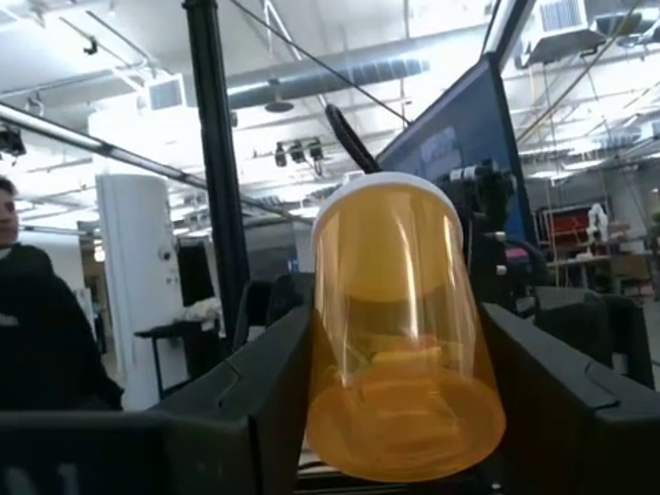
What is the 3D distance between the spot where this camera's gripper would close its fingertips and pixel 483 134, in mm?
837

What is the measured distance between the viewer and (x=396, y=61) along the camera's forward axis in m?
3.571

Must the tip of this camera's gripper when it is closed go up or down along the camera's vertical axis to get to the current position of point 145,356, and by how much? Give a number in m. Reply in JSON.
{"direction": "down", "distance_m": 0.901}

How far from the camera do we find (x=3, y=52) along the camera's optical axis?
3190mm

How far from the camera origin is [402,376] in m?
0.079

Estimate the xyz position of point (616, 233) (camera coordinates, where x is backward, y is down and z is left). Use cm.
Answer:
(-460.6, -15.6, -306.7)

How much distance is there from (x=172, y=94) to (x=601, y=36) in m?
3.395

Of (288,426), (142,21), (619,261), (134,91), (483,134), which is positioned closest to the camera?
(288,426)

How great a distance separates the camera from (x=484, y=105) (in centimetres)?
83.8

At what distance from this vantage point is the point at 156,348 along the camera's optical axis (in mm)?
3800

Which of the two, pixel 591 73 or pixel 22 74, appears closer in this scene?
pixel 22 74

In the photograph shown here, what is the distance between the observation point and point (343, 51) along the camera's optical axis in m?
3.691

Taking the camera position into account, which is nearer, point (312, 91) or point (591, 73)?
point (312, 91)

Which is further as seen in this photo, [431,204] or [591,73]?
[591,73]

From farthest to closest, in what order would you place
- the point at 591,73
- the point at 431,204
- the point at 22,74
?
the point at 591,73 → the point at 22,74 → the point at 431,204

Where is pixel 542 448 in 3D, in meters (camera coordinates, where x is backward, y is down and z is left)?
(-0.073, 0.034, -0.036)

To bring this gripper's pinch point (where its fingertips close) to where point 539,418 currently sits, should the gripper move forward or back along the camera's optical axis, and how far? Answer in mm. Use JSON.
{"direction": "back", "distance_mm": 35}

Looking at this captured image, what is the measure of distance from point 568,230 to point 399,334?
210.79 inches

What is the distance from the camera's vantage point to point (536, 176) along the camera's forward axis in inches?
191.71

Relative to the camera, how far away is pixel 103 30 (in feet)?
10.418

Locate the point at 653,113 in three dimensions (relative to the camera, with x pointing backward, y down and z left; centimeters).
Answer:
(-453.9, -142.3, -343.2)

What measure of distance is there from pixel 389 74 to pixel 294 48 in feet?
2.611

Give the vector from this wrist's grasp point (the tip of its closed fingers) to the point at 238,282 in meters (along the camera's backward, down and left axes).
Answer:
(-0.509, 0.029, 0.140)

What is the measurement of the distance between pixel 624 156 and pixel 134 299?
5100mm

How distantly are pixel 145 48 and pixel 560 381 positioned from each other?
12.906 ft

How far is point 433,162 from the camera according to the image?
3.544 ft

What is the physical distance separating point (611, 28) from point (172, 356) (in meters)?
4.359
